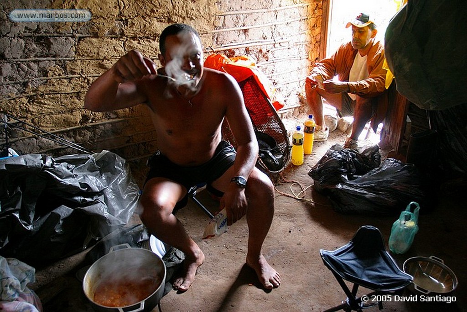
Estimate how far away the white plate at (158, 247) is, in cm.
244.7
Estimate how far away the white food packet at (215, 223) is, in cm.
194.8
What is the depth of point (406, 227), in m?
2.48
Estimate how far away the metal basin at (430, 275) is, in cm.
221.3
